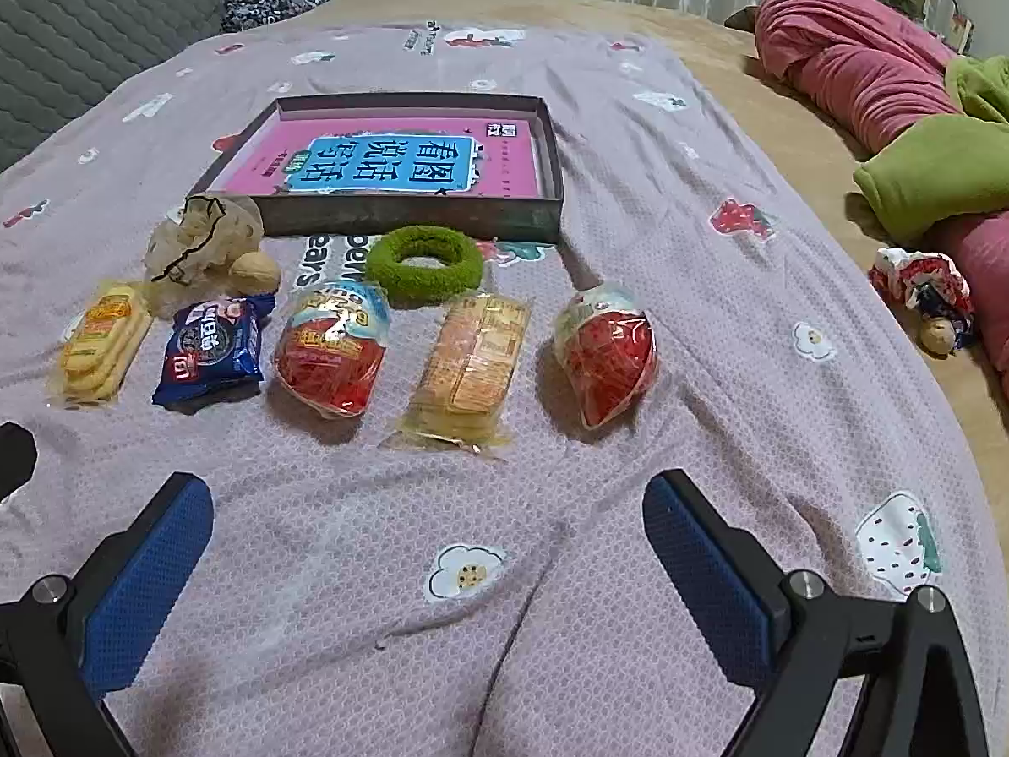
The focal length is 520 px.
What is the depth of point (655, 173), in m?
0.45
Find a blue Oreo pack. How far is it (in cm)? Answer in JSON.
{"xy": [215, 350], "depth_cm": 27.3}
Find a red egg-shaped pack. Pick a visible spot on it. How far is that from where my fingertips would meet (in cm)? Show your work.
Where the fingertips would meet: at (435, 468), depth ≈ 12.9 cm
Red egg-shaped pack: at (333, 354), depth ≈ 23.5 cm
Ahead = object depth - fingertip depth = 23.5 - 12.9 = 10.6 cm
Right of the fingertips ≈ -4.6 cm
Down from the fingertips ≈ -2.3 cm
Straight-line distance = √(ahead² + right² + down²) = √(10.6² + (-4.6)² + (-2.3)²) = 11.8 cm
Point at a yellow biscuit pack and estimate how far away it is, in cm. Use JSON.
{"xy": [103, 350], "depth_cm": 26.4}
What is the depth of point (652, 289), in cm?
31.8
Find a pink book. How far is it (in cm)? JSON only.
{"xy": [390, 162], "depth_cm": 47.4}
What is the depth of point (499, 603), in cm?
18.5
